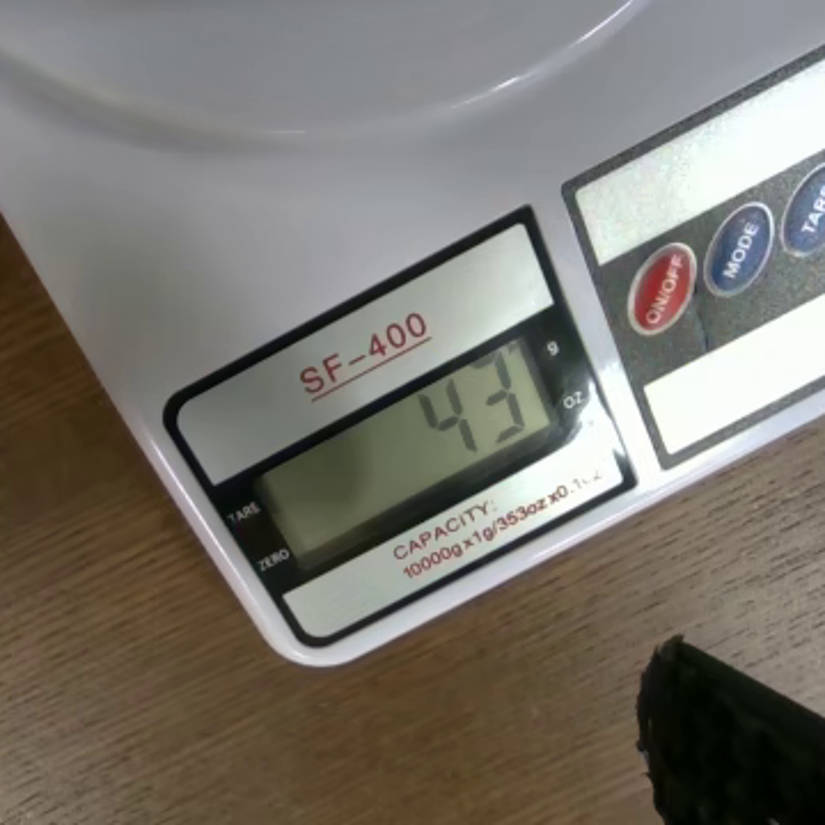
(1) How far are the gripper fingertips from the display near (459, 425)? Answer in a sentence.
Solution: Measured from the fingertips, the display near (459, 425) is 5.3 centimeters away.
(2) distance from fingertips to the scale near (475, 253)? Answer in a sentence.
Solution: The scale near (475, 253) lies roughly 7.0 centimeters from the fingertips.
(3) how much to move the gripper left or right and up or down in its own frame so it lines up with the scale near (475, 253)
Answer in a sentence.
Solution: To line the gripper up with the scale near (475, 253) in its own frame, it should move 2.8 centimeters to the right and 4.3 centimeters up.
